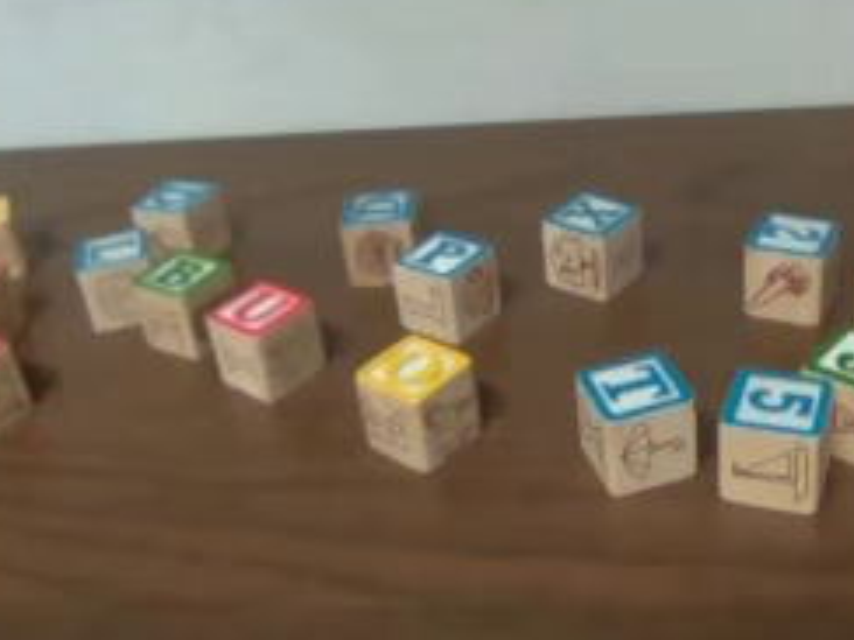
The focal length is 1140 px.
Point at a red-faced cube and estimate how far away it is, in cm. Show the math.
Position in the image: (267, 337)
Edges: (252, 289), (283, 396)
Apparent size = √((283 - 252)² + (396 - 289)²) = 111 px
Actual size ≈ 4.2 cm
Distance from the camera = focal length × actual size / apparent size = 1140 × 4.2 / 111 = 43.1 cm
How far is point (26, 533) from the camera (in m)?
0.374
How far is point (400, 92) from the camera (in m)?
0.629
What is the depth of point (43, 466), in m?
0.403
